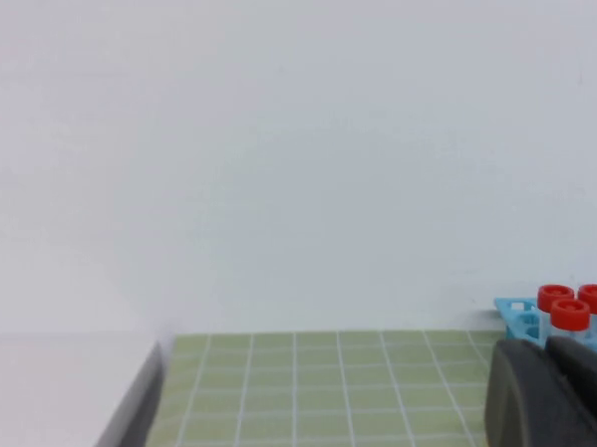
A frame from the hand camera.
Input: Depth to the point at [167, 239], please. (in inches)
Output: I'd say 27.7 in.
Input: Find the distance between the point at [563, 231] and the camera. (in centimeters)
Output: Maybe 68.2 cm.
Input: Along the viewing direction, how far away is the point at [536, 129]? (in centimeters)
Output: 64.7 cm, roughly.
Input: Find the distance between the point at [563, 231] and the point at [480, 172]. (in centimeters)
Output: roughly 11.9 cm
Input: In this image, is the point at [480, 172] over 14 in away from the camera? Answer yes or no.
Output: yes
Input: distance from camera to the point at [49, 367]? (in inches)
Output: Around 26.3 in.
